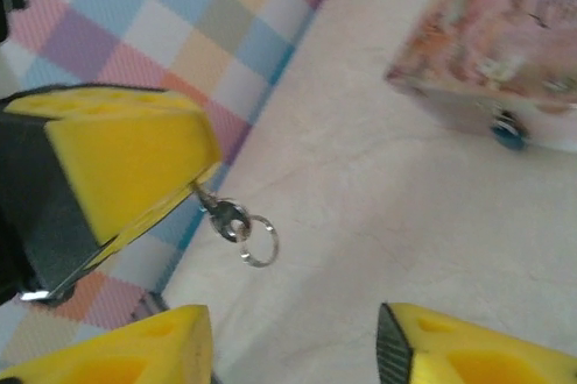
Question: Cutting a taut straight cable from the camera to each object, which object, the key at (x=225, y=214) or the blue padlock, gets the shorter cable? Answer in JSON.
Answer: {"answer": "the key"}

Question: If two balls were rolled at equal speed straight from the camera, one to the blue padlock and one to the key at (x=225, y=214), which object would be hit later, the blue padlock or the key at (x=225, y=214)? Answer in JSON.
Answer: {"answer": "the blue padlock"}

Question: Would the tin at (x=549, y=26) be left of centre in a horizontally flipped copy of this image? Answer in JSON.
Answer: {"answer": "yes"}

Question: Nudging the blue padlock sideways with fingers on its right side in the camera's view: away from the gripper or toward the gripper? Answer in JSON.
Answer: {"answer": "toward the gripper"}

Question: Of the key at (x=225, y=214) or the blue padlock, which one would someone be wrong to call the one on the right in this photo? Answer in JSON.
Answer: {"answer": "the key"}

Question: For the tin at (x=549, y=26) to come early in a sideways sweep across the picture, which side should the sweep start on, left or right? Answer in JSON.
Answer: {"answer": "right"}

